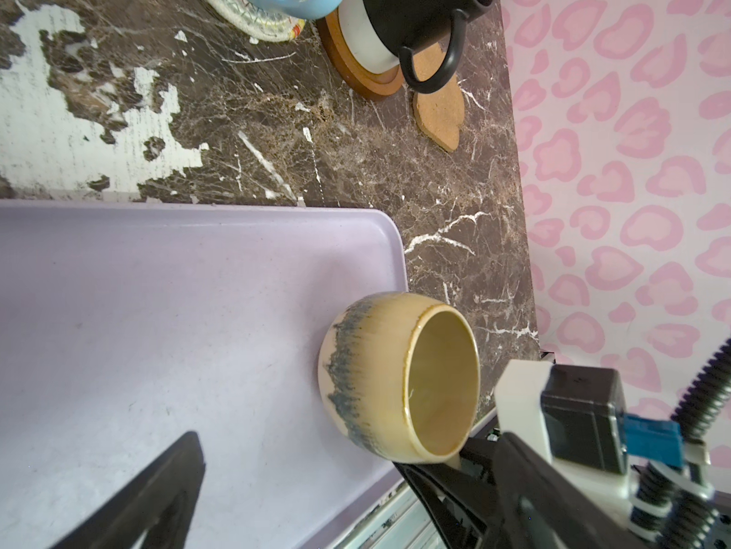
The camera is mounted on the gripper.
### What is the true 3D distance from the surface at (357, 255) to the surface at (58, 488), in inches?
8.4in

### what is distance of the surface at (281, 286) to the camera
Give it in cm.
21.1cm

